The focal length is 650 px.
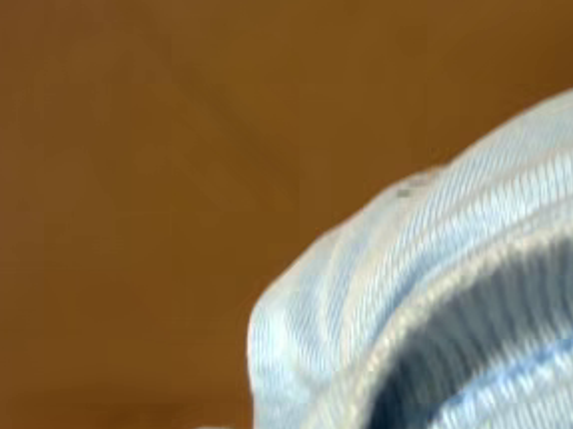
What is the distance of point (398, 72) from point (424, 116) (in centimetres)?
3.0

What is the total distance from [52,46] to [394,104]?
15.9 centimetres

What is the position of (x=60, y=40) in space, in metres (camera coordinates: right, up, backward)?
(-0.100, 0.079, -0.316)

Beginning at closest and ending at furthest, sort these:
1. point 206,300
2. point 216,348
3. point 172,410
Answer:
point 206,300, point 216,348, point 172,410

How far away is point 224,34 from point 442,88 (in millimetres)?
102

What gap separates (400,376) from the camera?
8.1 centimetres

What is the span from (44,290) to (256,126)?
9.25 inches

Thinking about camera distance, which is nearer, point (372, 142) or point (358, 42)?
point (358, 42)

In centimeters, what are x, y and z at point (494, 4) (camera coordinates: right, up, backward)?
(8.7, 8.8, -25.8)

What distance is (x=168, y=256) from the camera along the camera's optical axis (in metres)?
0.440

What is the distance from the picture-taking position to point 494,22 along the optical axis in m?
0.265

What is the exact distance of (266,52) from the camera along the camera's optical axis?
29.9 centimetres

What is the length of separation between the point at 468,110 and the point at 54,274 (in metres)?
0.303

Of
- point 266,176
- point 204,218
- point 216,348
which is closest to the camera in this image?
point 266,176

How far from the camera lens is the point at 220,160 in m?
0.360

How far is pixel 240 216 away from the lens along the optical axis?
0.398m

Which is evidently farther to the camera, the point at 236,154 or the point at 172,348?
the point at 172,348

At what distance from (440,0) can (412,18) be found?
1.5cm

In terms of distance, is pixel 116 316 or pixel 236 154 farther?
pixel 116 316

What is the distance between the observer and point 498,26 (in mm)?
265

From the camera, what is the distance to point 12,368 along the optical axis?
606mm

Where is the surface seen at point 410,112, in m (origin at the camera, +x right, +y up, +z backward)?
(0.061, 0.050, -0.312)

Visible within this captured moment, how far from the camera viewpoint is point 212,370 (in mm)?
573
